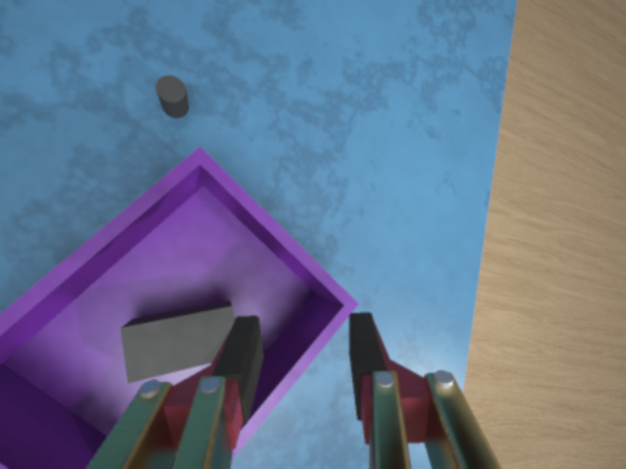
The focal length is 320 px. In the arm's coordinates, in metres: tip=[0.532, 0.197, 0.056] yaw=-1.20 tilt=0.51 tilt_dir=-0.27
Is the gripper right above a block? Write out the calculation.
Block: pixel (175, 340)
Where the gripper would land: (262, 297)
Gap right in the image ≈ -0.051 m
Gap up in the image ≈ -0.017 m
Image right, in the arm's axes = (cos(yaw), sin(yaw)) = (cos(-1.20), sin(-1.20)) = (0.362, -0.932)
Image up, in the arm's axes = (-sin(yaw), cos(yaw)) = (0.932, 0.362)
Move = gap right × image right + gap up × image up = -0.051 × (0.362, -0.932) + (-0.017) × (0.932, 0.362) = (-0.034, 0.041) m
Target = tip + move = (0.532, 0.197) + (-0.034, 0.041) = (0.498, 0.238) m
Distance to move = √((-0.034)² + 0.041²) = 0.053 m
Lined up (within 0.02 m)? 0.053 ≥ 0.02, so no
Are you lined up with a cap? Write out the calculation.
Cap: pixel (172, 97)
Where the gripper would land: (262, 297)
Gap right in the image ≈ -0.052 m
Gap up in the image ≈ 0.120 m
Image right, in the arm's axes = (cos(yaw), sin(yaw)) = (cos(-1.20), sin(-1.20)) = (0.362, -0.932)
Image up, in the arm's axes = (-sin(yaw), cos(yaw)) = (0.932, 0.362)
Move = gap right × image right + gap up × image up = -0.052 × (0.362, -0.932) + 0.120 × (0.932, 0.362) = (0.093, 0.092) m
Target = tip + move = (0.532, 0.197) + (0.093, 0.092) = (0.625, 0.289) m
Distance to move = √(0.093² + 0.092²) = 0.131 m
Lined up (within 0.02 m)? 0.131 ≥ 0.02, so no
